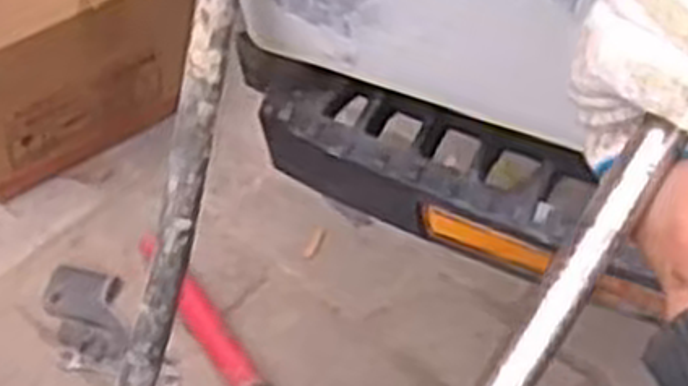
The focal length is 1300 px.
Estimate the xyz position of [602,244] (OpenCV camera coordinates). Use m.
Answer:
(0.078, 0.015, 0.392)

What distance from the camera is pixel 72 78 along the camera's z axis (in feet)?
3.969

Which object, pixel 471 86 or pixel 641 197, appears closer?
pixel 641 197

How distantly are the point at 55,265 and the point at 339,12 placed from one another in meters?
0.685

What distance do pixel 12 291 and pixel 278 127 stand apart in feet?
1.972

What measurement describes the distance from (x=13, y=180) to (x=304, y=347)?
355 millimetres

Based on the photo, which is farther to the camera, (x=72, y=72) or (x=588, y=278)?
(x=72, y=72)

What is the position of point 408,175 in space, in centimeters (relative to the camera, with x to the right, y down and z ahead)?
(3.4, -0.9, 68.0)

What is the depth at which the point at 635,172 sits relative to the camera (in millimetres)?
398

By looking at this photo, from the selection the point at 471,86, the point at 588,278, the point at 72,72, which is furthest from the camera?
the point at 72,72

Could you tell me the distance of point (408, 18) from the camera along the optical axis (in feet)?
2.050

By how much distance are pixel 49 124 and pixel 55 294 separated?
0.163 m

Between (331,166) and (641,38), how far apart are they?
0.336m

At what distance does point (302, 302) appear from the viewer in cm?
120.9

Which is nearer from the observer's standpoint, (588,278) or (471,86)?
(588,278)

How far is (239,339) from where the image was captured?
1.159 m

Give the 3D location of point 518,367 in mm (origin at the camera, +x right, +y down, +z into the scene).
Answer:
(51, 51, 382)

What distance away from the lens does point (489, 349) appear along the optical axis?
111.4 centimetres

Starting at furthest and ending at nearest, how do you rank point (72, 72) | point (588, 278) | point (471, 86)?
point (72, 72) → point (471, 86) → point (588, 278)

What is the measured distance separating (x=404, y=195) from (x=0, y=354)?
0.633 m

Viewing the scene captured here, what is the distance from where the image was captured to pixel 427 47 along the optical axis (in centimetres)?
63.3

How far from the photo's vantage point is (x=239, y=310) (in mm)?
1206

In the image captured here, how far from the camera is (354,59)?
2.197 feet
